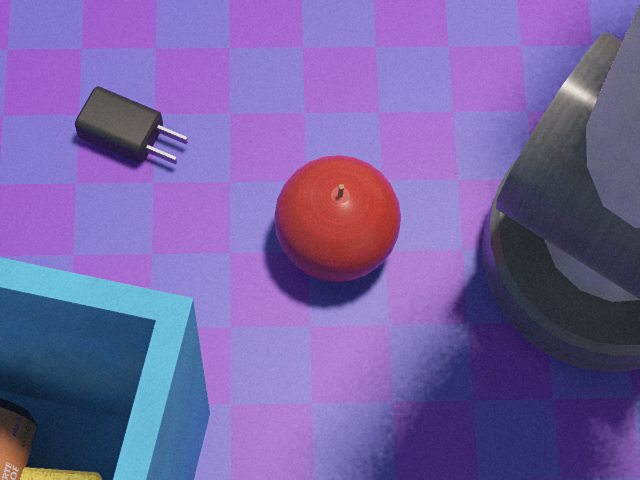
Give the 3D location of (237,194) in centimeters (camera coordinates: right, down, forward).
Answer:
(-4.3, -2.4, 73.6)

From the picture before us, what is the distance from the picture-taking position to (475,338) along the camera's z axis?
71.1cm

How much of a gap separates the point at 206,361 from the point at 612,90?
0.259 m

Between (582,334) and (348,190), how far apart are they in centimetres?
13.2

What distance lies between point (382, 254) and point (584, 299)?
100mm

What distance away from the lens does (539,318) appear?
0.681 m

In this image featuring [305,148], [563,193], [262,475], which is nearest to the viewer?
[563,193]

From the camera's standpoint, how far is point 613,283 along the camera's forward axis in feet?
2.178

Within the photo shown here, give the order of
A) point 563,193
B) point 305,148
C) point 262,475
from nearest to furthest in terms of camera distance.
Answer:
1. point 563,193
2. point 262,475
3. point 305,148

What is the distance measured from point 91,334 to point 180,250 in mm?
162

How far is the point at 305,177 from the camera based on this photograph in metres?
0.683

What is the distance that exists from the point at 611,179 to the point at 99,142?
0.282m

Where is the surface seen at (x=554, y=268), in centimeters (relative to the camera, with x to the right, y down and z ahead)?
(11.5, 1.4, 68.9)

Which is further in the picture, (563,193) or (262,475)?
(262,475)

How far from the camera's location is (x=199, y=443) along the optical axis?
0.670m

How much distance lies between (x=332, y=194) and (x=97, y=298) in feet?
0.569

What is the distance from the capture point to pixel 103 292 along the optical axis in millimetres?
534

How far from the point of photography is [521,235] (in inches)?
27.35

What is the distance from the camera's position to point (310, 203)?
0.675m

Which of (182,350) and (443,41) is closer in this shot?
(182,350)

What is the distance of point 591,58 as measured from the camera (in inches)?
23.93

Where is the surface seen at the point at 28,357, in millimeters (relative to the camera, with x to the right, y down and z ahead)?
(-128, 52, 620)
